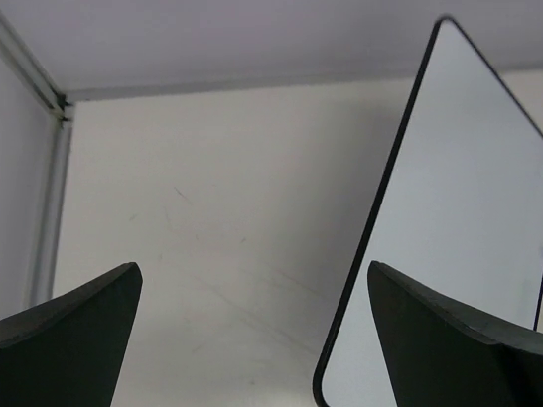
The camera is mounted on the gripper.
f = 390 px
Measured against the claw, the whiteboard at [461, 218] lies right.
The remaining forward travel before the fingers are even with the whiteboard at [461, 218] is 18.4 centimetres.
